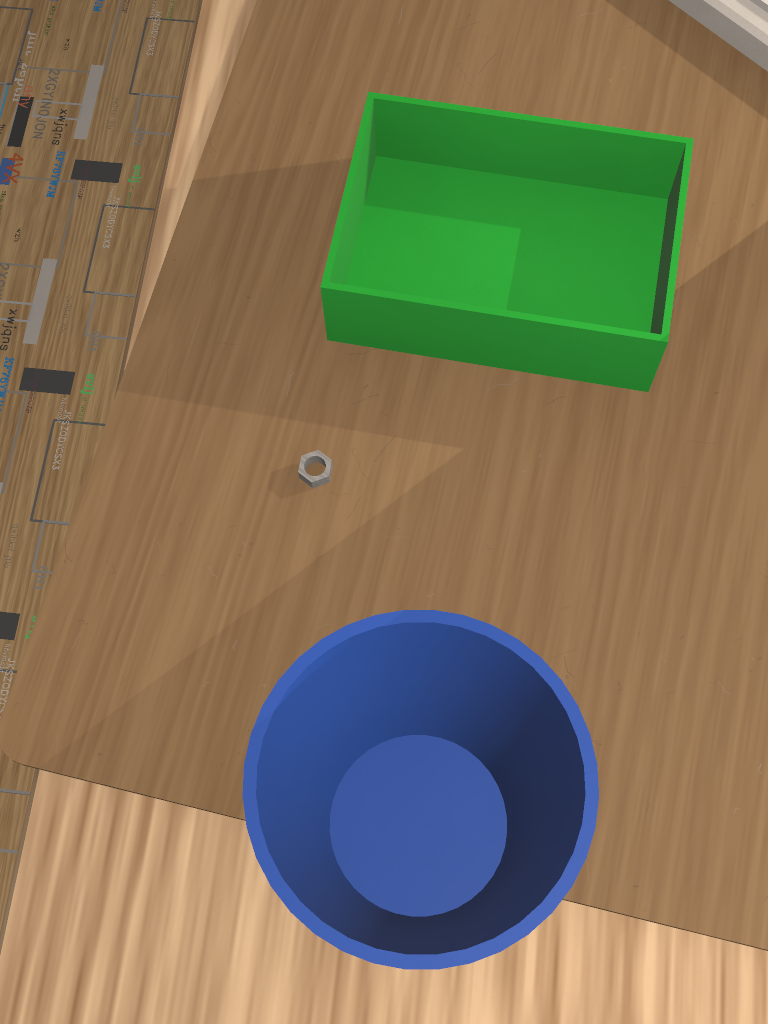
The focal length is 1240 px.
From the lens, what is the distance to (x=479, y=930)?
28.0 centimetres

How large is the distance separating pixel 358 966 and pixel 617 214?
252 mm

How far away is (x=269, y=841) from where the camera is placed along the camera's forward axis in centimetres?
27.3

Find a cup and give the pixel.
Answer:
(420,789)

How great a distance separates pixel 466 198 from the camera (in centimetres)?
41.9

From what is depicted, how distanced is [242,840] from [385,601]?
0.080 meters

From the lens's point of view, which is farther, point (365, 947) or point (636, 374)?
point (636, 374)

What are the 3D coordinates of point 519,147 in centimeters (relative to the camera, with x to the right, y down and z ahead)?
(4.5, -12.0, 40.7)

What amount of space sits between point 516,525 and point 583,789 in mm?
119

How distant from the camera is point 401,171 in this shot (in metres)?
0.423

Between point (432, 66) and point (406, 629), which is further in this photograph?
point (432, 66)

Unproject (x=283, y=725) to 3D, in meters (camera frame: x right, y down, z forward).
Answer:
(-0.023, 0.050, 0.289)

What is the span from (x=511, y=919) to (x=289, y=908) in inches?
1.93

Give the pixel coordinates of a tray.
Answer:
(508, 241)

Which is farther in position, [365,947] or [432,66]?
[432,66]

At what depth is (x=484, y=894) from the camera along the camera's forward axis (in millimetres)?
326

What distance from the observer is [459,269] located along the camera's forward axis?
1.340 feet

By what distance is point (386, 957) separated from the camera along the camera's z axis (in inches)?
10.27

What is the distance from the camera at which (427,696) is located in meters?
0.327
